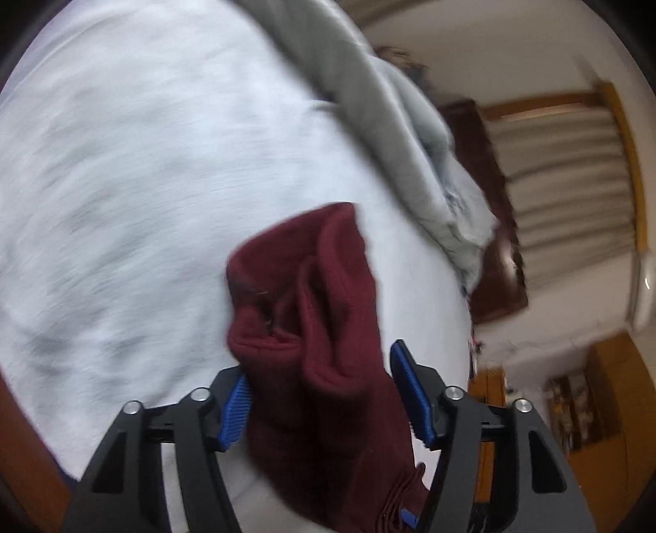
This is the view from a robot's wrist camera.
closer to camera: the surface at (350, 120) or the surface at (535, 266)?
The surface at (350, 120)
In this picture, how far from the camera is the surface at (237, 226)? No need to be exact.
14 cm
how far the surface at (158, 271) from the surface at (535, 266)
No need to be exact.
230 cm
